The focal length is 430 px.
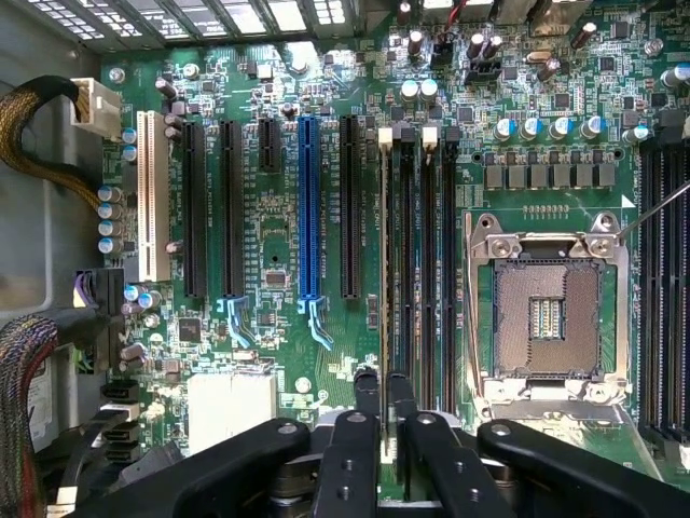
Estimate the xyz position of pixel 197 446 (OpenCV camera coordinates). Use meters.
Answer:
(-0.076, 0.094, 0.218)

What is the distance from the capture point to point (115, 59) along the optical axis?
227 mm

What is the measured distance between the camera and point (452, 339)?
0.21m

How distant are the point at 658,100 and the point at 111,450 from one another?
32.7 cm

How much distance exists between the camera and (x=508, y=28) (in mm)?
206

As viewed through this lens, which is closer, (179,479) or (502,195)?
(179,479)

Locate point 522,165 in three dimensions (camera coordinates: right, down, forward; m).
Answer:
(0.086, -0.047, 0.204)

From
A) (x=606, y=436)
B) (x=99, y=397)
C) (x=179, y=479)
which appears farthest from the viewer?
(x=99, y=397)

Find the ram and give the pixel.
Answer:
(386, 291)

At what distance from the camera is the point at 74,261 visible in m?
0.22

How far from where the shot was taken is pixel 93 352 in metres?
0.20

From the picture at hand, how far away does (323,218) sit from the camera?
0.22 m

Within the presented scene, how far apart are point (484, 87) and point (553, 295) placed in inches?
4.21

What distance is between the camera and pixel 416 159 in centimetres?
20.9

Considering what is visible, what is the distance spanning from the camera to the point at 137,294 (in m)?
0.22

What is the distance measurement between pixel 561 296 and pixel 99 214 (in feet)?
0.78

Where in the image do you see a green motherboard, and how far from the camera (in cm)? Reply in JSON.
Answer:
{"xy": [539, 161], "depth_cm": 20.6}

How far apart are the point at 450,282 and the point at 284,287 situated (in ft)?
0.28

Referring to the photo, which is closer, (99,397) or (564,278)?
(564,278)
